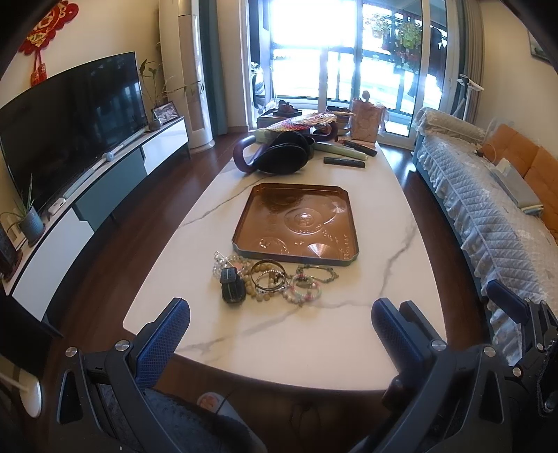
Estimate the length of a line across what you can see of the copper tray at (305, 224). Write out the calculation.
Physical span ≈ 26.2 cm
Opposite edges: (240, 219), (354, 227)
Apparent span = sqrt((354 - 240)^2 + (227 - 219)^2) = 114 px
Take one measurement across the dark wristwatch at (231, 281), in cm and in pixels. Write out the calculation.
Physical span ≈ 5.8 cm
Opposite edges: (229, 267), (236, 303)
Apparent span = sqrt((236 - 229)^2 + (303 - 267)^2) = 37 px
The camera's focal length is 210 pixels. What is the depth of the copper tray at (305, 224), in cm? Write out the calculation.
Distance from the camera = focal length * physical span / apparent span = 210 * 26.2 / 114 = 48.3 cm
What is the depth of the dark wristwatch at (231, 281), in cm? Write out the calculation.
Distance from the camera = focal length * physical span / apparent span = 210 * 5.8 / 37 = 32.9 cm
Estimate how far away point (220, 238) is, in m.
0.450
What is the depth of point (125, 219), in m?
1.152
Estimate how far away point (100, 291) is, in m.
0.774
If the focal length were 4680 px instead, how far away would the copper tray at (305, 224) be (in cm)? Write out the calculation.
Distance from the camera = focal length * physical span / apparent span = 4680 * 26.2 / 114 = 1075.6 cm
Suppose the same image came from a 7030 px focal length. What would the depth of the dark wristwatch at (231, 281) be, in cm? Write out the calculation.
Distance from the camera = focal length * physical span / apparent span = 7030 * 5.8 / 37 = 1102.0 cm
